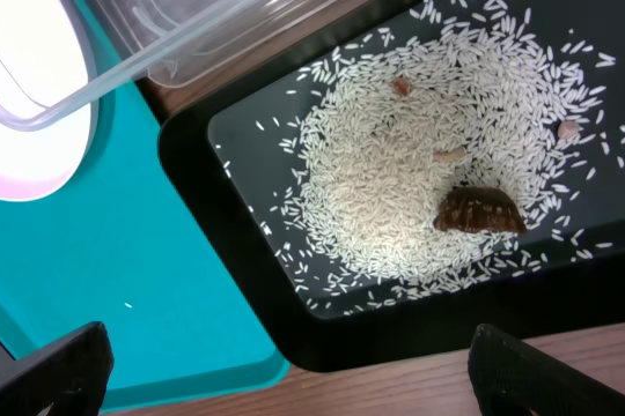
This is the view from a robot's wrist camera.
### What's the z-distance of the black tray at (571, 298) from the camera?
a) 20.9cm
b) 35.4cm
a)

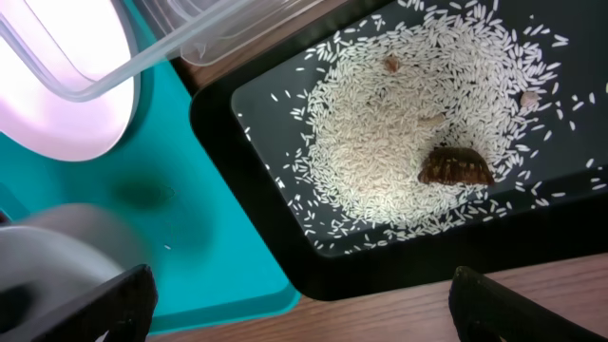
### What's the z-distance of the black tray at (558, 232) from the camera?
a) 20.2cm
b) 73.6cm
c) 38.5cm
a)

